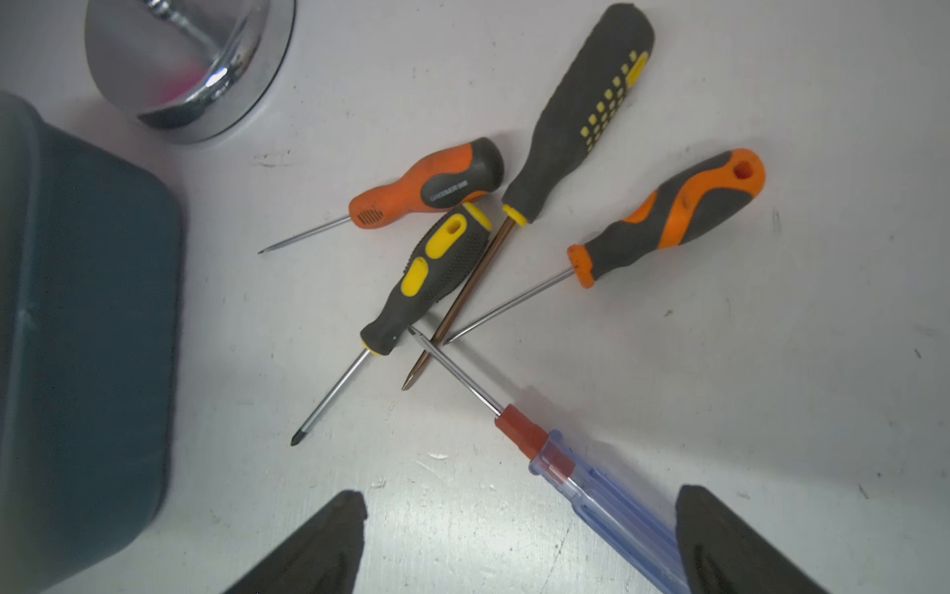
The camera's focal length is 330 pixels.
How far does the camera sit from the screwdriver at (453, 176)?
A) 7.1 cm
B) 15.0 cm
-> B
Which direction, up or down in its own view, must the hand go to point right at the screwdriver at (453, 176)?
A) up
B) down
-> A
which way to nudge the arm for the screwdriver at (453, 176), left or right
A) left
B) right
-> A
